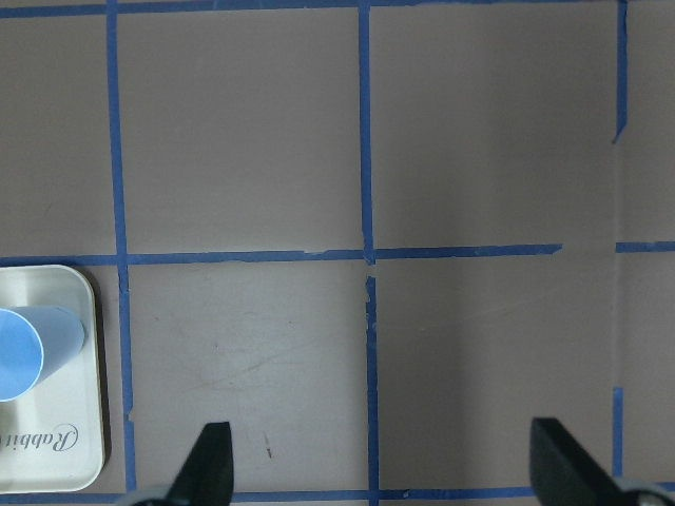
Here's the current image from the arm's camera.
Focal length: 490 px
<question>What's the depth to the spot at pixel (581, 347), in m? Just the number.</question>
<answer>0.477</answer>
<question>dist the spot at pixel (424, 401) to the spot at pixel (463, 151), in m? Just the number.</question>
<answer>0.246</answer>
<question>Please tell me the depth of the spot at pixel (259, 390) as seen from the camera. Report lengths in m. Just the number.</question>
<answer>0.482</answer>
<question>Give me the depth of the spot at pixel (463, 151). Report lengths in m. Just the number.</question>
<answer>0.468</answer>
